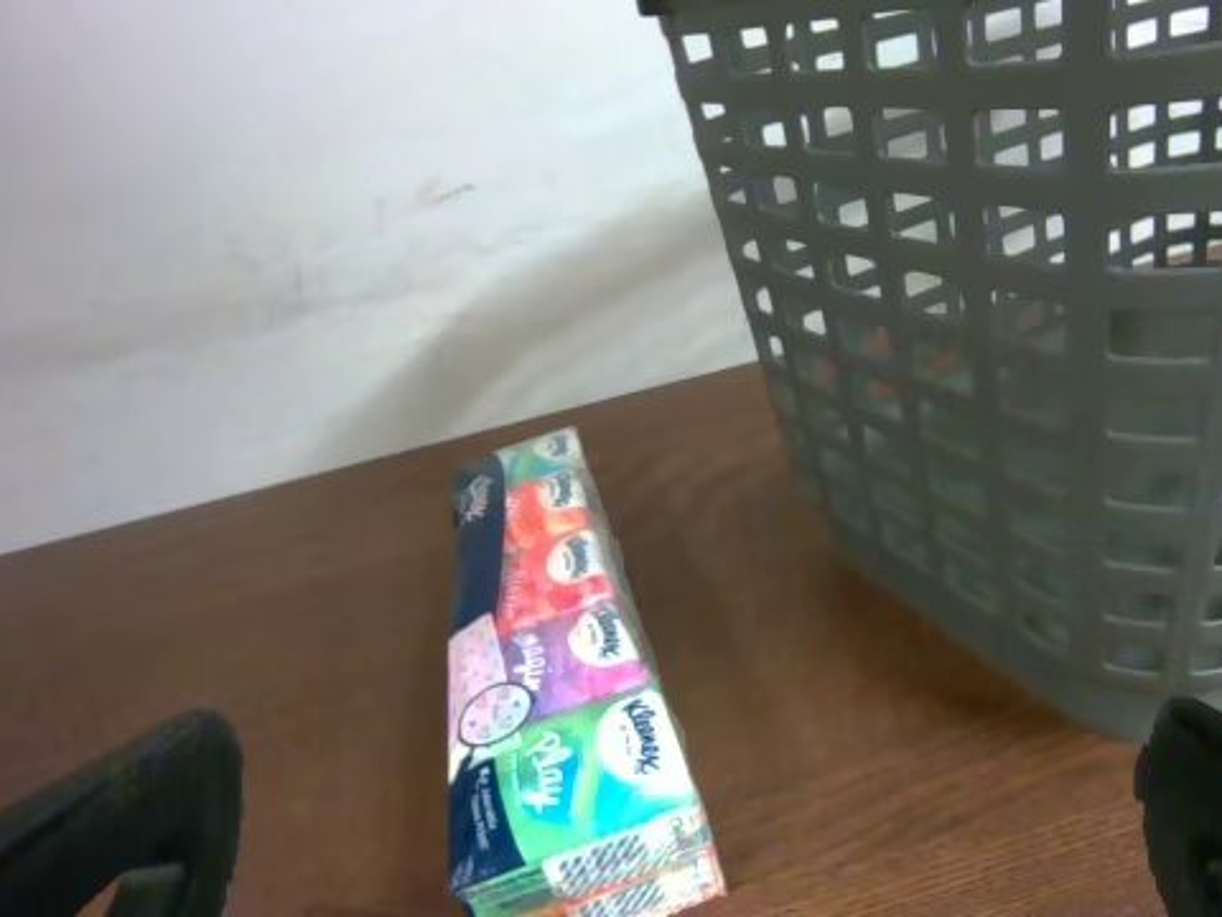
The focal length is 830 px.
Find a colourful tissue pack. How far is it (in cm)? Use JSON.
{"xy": [553, 689], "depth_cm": 28.3}
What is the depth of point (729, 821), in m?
0.291
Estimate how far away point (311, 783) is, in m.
0.340
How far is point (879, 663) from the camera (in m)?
0.345
